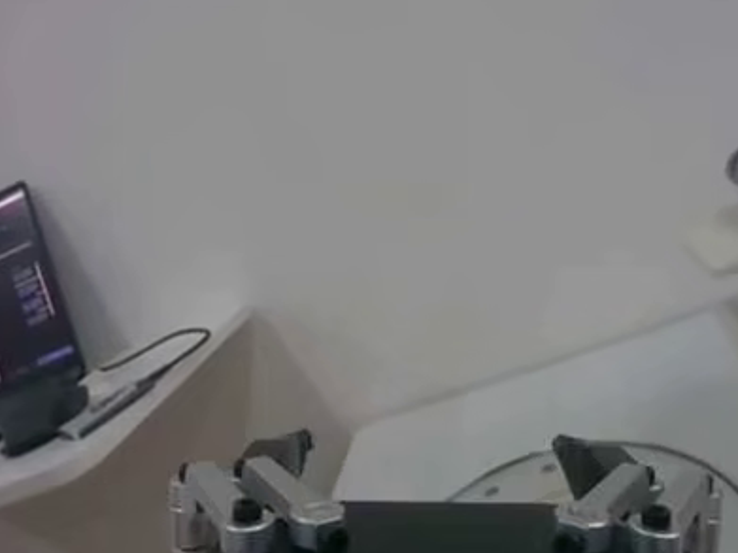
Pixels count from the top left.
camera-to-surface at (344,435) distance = 80 centimeters.
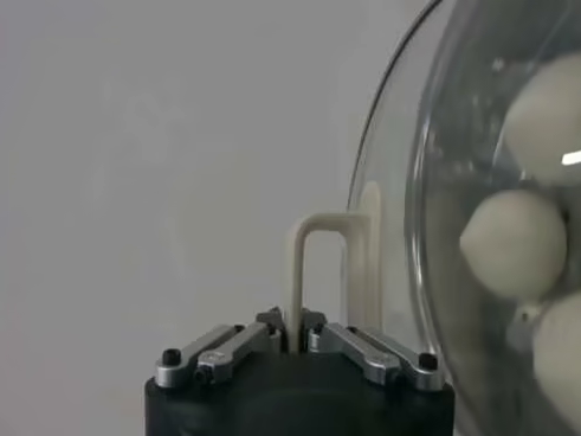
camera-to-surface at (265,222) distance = 51 centimeters.
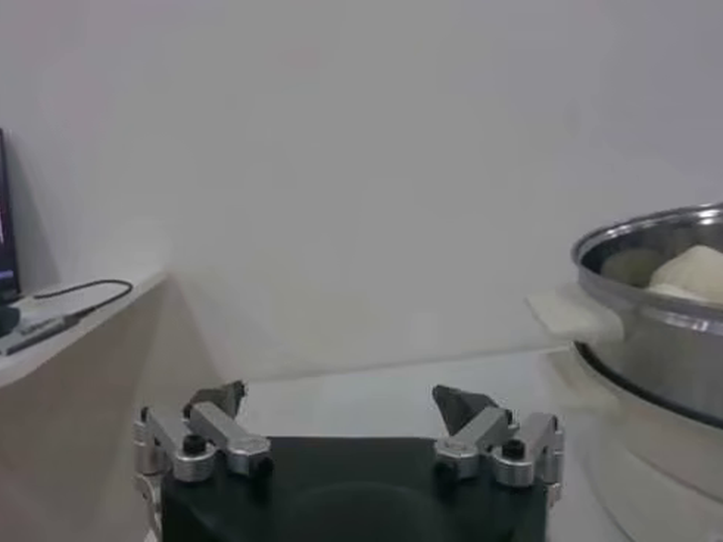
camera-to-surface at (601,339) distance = 35 centimeters.
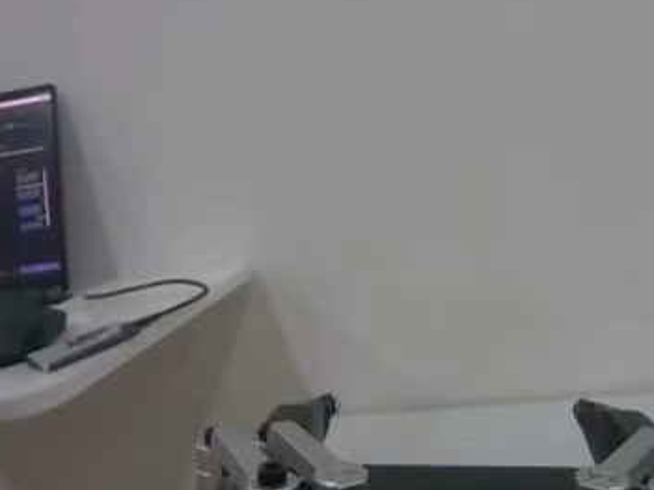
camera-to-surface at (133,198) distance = 81 centimeters.
